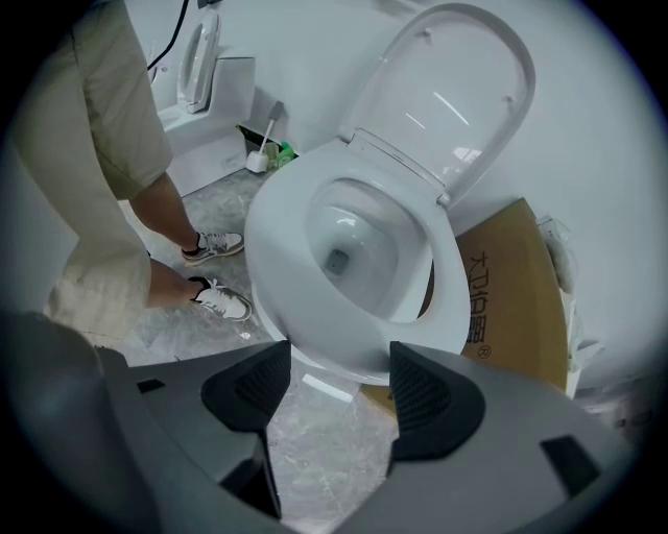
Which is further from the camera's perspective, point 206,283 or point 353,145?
point 206,283

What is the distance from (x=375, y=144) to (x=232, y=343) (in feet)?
2.773

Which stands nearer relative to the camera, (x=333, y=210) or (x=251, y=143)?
(x=333, y=210)

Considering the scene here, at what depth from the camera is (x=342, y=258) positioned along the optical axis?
24.05 inches

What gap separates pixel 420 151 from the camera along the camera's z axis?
0.359 meters

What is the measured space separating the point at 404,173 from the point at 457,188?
17.7 cm

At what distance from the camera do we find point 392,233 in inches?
17.66

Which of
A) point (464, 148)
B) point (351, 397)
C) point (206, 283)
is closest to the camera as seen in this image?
point (464, 148)

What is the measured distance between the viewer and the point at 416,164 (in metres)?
0.383

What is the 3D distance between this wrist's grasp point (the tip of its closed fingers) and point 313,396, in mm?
625

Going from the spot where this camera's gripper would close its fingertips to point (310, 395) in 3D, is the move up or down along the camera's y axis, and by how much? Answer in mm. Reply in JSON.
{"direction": "down", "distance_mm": 464}

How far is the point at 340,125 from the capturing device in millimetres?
365

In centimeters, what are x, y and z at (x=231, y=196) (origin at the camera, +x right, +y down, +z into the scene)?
(-57.1, -37.2, 72.6)

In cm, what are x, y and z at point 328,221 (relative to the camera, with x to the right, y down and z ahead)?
(-2.5, -14.0, 49.6)

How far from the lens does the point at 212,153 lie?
1.974 feet

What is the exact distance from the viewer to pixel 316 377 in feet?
1.784

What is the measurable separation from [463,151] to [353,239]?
0.443 m

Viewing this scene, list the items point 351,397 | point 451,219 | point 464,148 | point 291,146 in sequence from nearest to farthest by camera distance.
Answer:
point 464,148 < point 351,397 < point 451,219 < point 291,146

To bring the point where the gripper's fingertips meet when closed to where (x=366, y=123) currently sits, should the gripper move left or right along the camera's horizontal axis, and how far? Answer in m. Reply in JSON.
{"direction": "right", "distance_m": 0.094}

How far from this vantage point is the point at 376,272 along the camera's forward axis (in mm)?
495

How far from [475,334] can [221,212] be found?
1.117 m

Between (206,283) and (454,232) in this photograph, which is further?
(454,232)

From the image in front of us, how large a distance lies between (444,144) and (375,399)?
0.857m

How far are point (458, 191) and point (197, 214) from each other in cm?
111.0

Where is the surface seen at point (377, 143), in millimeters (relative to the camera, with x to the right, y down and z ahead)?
(114, -335, 363)

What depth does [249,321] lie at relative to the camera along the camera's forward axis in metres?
0.572

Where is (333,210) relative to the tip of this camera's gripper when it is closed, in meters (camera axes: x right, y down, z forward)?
(-0.001, -0.223, 0.367)
